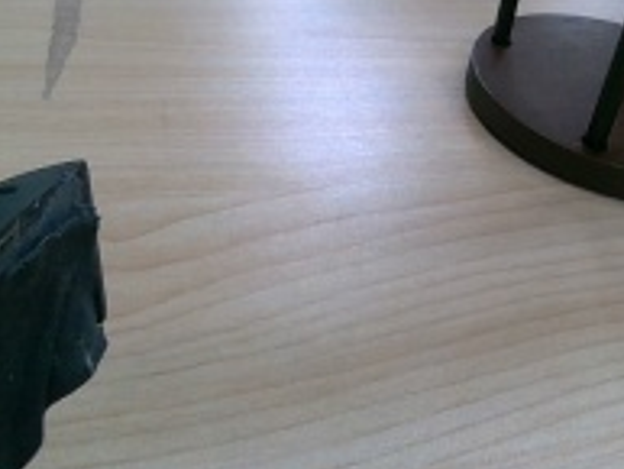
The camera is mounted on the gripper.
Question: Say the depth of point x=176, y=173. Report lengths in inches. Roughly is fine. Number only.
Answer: 8

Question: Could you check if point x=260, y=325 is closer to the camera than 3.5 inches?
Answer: no

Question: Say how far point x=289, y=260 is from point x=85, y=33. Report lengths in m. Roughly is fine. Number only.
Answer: 0.13

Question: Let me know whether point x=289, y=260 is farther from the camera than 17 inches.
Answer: no

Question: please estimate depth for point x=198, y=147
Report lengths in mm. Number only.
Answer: 210

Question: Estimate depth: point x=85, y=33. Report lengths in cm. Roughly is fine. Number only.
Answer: 25

